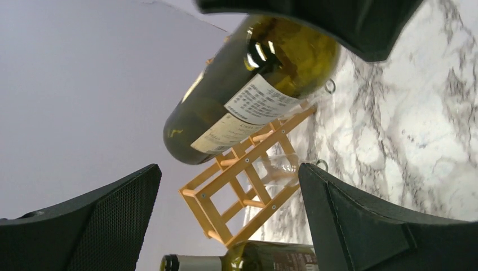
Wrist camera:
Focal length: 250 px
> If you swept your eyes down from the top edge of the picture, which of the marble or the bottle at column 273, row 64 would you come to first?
the bottle
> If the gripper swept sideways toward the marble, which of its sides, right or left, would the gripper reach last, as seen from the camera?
right
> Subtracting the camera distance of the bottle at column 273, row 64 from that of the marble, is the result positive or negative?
positive
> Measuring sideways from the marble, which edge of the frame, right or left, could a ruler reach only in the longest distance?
left
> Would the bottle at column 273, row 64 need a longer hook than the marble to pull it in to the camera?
no
